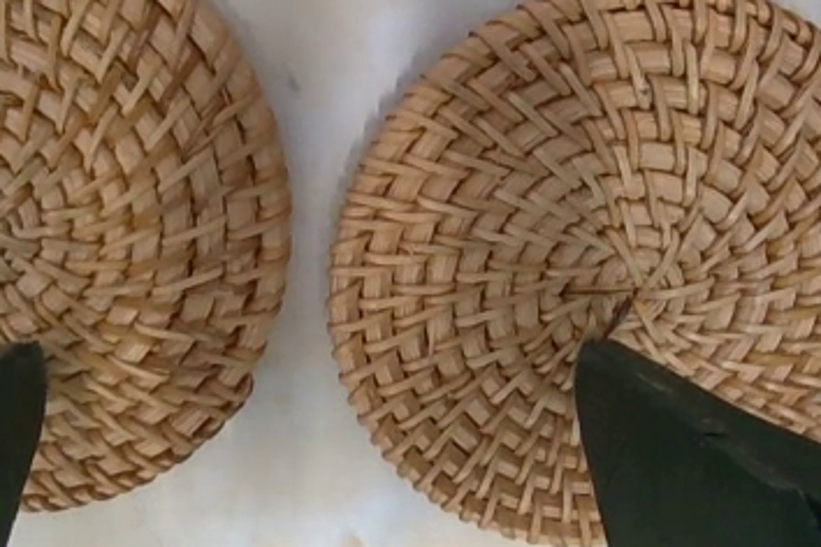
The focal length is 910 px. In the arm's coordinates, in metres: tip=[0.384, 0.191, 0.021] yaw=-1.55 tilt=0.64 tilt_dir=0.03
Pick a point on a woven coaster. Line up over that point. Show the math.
Woven coaster: at (645, 163)
Going straight down, the gripper lands at: (307, 338)
Gap right in the picture ≈ 0.054 m
Gap up in the picture ≈ 0.032 m
Picture right, in the arm's axes = (cos(yaw), sin(yaw)) = (cos(-1.55), sin(-1.55)) = (0.021, -1.000)
Picture up, in the arm's axes = (-sin(yaw), cos(yaw)) = (1.000, 0.021)
Move = gap right · picture right + gap up · picture up = 0.054 · (0.021, -1.000) + 0.032 · (1.000, 0.021) = (0.033, -0.053) m
Target = tip + move = (0.384, 0.191) + (0.033, -0.053) = (0.417, 0.138) m
Distance to move = √(0.033² + (-0.053)²) = 0.062 m
Lined up before moving (within 0.02 m)? 0.062 ≥ 0.02, so no
